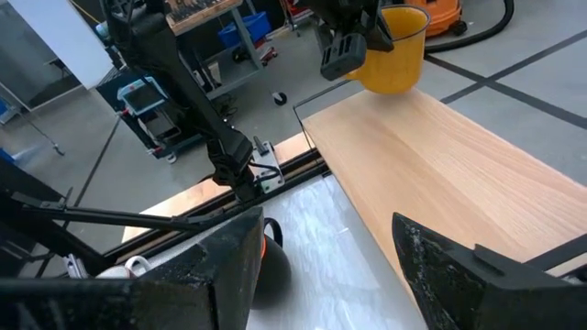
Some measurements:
Q1. Which way in the onboard image, up or down, gets the tool pointing at the mug @ (400, 50)?
A1. Head up to aim at the mug @ (400, 50).

Q2. How far left/right must the TCP travel to sit in line with the mug @ (400, 50)?
A2. I'd say 13.6 cm right.

Q3. How far in front of the tool tip does the mug @ (400, 50) sit along the gripper's pointing direction, ignoring sideways offset?
A3. It's 34.9 cm.

